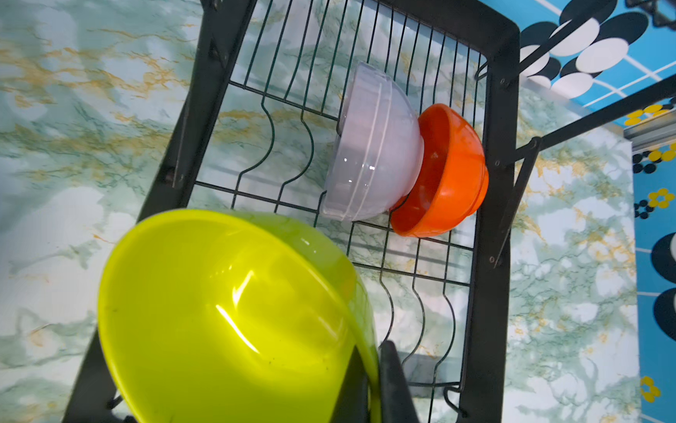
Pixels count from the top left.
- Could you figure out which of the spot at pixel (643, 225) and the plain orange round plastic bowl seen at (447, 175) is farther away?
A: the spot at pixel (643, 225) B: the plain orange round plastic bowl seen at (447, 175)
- A
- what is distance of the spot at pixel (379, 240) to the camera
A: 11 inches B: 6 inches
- A
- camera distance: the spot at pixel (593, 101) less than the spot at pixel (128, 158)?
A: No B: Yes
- A
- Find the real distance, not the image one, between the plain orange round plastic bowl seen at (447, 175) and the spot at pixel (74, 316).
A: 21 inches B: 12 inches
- B
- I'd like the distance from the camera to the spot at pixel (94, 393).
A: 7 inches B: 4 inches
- A
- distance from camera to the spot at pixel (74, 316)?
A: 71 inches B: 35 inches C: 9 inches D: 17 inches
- C
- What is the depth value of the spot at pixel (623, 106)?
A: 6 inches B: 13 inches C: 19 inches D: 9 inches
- A
